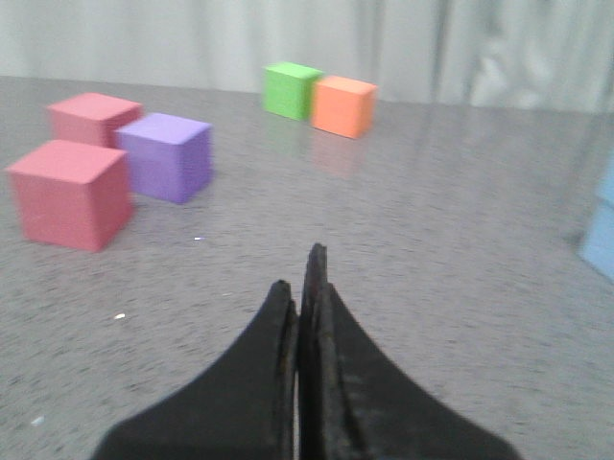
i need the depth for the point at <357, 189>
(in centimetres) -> About 49.5 centimetres.
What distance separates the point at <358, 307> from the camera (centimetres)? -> About 33.5 centimetres.
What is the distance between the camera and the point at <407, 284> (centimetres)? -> About 36.3 centimetres.
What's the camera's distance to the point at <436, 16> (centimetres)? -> About 72.7 centimetres.
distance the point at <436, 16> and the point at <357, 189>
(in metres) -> About 0.388 metres.
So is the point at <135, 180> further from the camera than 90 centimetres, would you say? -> No.
